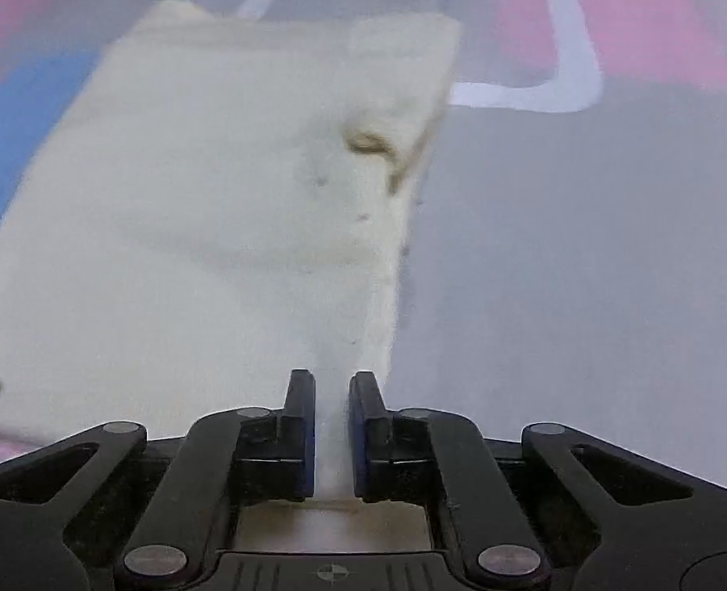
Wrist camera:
depth of the point at 482,23 - 331 mm.
closest to lens, the point at 5,157 or the point at 549,288 - The point at 549,288.
far object the point at 14,183 vs the point at 27,22 - The point at 27,22.
lens-to-point at 507,386 distance - 186 mm.
the point at 725,433 camera distance - 165 mm.
